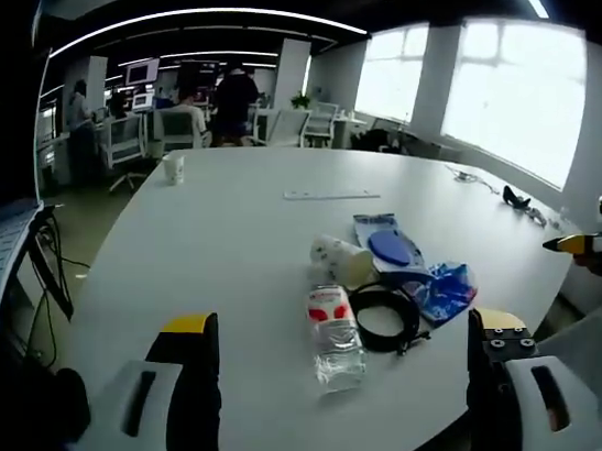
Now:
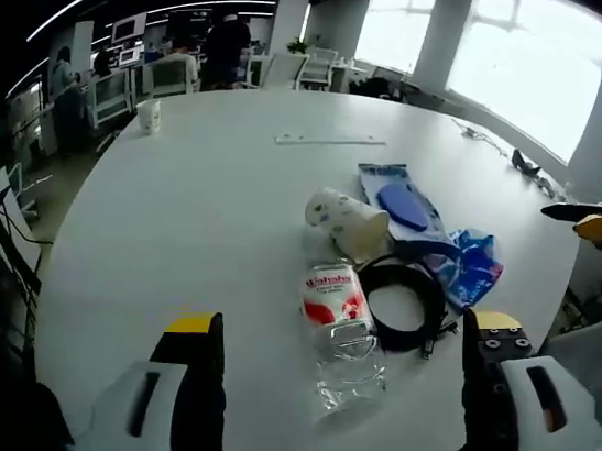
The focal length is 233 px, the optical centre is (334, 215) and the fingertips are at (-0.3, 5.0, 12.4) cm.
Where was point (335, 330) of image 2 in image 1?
[329, 329]
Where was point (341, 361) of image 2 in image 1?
[335, 354]
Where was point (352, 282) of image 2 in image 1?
[341, 296]
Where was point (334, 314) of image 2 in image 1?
[328, 315]
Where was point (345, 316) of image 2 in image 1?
[335, 316]
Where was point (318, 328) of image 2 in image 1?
[317, 324]
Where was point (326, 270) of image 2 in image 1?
[323, 288]
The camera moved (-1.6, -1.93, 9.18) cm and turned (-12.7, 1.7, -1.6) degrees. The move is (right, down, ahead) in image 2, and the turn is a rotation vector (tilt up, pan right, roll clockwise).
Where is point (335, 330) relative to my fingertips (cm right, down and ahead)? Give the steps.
Match in image 1: (329, 329)
Lens distortion: small
Corrected for the turn = (329, 329) rotated by (12.7, -1.7, 1.6) degrees = (320, 270)
Shift in y = 270 - 330 = -60 px
Pixels from centre = 270 - 215 = 55 px
Depth = (focal length * move down - pixels from centre * move ahead) / shift = (233 * (-1.93) - 55 * 9.18) / (-60) = (-449.69 - 504.9) / (-60) = -954.59 / (-60) = 15.9 cm
Right of the camera ≈ 0.1 cm
Down from the camera ≈ 8.6 cm
Offset = (right, down, depth) - fingertips = (0.1, 8.6, 15.9) - (-0.3, 5.0, 12.4) = (0.4, 3.6, 3.5) cm
Between the fingers? no
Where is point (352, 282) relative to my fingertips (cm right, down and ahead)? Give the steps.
Match in image 1: (341, 296)
Lens distortion: too large to triangulate
Depth ≈ 18.6 cm
Right of the camera ≈ 1.5 cm
Down from the camera ≈ 5.5 cm
Offset = (right, down, depth) - fingertips = (1.5, 5.5, 18.6) - (-0.3, 5.0, 12.4) = (1.8, 0.5, 6.2) cm
Between the fingers? no
